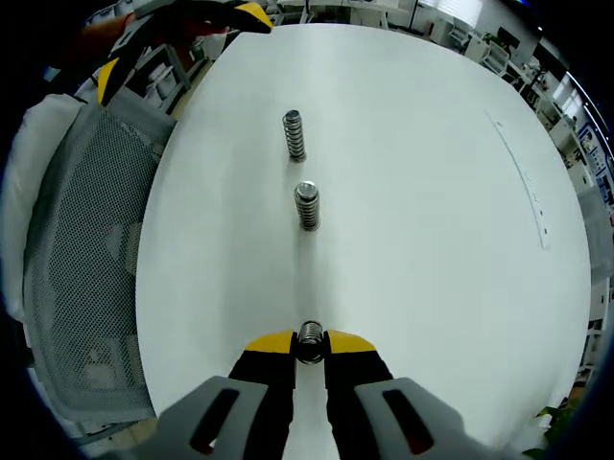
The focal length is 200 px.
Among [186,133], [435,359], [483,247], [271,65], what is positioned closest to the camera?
[435,359]

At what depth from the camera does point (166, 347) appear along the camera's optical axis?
141mm

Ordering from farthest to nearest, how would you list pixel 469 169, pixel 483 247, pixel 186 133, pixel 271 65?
pixel 271 65 → pixel 186 133 → pixel 469 169 → pixel 483 247

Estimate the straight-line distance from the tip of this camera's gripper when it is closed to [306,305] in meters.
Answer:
0.031

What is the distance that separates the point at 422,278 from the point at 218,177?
0.222 metres

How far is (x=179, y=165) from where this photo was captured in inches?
7.84

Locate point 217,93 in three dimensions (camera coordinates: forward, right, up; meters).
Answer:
(0.241, -0.154, 0.235)

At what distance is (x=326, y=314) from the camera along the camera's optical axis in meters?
0.152

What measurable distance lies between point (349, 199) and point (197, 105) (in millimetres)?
287

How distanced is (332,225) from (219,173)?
0.131 metres

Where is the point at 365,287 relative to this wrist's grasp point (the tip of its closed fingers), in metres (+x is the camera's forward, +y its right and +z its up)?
(0.031, 0.040, 0.020)

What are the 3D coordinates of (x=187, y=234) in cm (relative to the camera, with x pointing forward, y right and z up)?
(17.3, -12.3, 0.3)

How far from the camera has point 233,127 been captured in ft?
0.692

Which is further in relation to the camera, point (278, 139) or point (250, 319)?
point (278, 139)

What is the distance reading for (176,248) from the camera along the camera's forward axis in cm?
17.0

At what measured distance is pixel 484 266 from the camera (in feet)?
0.511

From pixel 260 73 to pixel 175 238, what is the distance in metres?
0.296

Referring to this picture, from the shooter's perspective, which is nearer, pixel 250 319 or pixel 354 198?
pixel 250 319

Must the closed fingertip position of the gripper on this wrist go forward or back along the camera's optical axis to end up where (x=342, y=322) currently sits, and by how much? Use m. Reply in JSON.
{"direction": "forward", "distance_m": 0.024}

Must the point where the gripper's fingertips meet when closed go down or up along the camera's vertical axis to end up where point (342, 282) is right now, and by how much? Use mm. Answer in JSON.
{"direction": "up", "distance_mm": 25}

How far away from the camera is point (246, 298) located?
0.513 ft

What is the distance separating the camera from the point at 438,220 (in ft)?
0.561

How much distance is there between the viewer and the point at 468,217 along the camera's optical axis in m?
0.171

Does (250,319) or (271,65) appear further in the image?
(271,65)

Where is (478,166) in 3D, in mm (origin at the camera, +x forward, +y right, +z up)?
(191, 226, 96)

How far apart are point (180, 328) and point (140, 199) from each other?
7.74 inches
